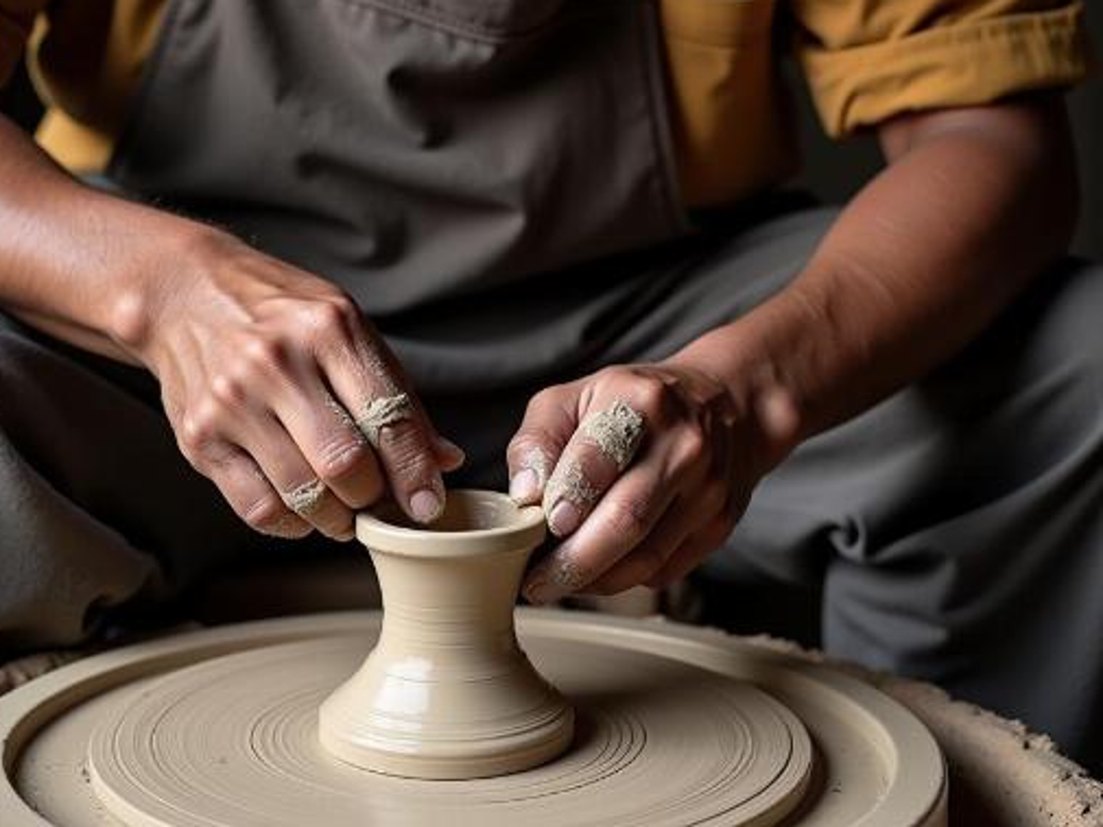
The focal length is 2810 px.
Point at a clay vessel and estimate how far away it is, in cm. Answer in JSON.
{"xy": [448, 651], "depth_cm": 158.3}
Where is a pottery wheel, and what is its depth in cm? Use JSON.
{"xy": [354, 810], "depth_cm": 151.3}
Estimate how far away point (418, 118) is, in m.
1.987
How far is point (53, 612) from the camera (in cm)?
183.2
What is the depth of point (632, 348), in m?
2.128
